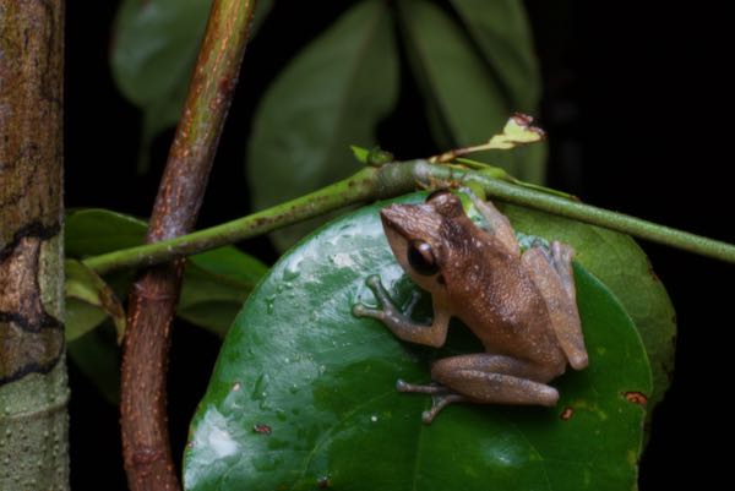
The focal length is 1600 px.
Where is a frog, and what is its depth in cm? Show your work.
Position in the image: (483, 303)
Endpoints: (399, 205), (559, 396)
Apparent size = √((559 - 399)² + (396 - 205)²) = 249 px
Physical size ≈ 3.5 cm
Depth = focal length × physical size / apparent size = 1600 × 3.5 / 249 = 22.5 cm
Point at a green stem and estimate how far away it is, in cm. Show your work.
Position in the image: (243, 225)
Endpoints: (86, 265), (375, 186)
Apparent size = √((375 - 86)² + (265 - 186)²) = 300 px
Physical size ≈ 4.0 cm
Depth = focal length × physical size / apparent size = 1600 × 4.0 / 300 = 21.3 cm
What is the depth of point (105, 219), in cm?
23.5
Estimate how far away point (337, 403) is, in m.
0.21
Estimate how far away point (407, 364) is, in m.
0.21
